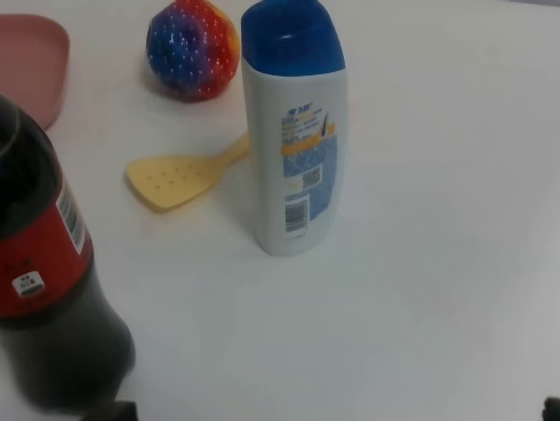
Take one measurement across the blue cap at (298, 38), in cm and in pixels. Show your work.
Actual size ≈ 4.8 cm
Edges: (241, 38), (337, 38)
Size in the image = 337 - 241 = 96 px
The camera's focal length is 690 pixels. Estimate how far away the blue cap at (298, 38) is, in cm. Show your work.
Distance from the camera = focal length × actual size / size in the image = 690 × 4.8 / 96 = 34.5 cm
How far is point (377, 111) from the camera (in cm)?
53.9
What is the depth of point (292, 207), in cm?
41.5
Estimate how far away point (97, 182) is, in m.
0.478
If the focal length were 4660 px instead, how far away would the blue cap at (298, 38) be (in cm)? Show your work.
Distance from the camera = focal length × actual size / size in the image = 4660 × 4.8 / 96 = 233.0 cm
